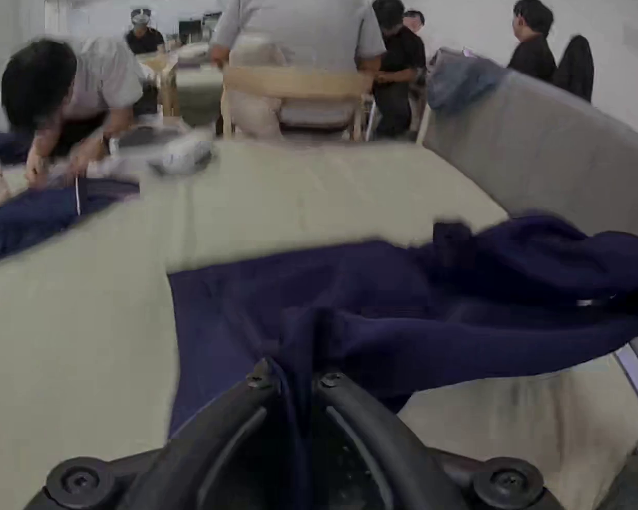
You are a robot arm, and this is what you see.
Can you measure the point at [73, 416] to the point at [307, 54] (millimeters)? About 1013 mm.
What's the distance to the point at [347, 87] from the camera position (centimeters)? I'd say 85.0 cm.
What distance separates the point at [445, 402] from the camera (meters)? The depth is 0.306 m.
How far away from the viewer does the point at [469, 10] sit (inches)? 71.0 in or so.
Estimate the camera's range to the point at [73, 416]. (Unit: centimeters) Somewhere near 21.0 cm.
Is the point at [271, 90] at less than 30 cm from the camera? Nope.
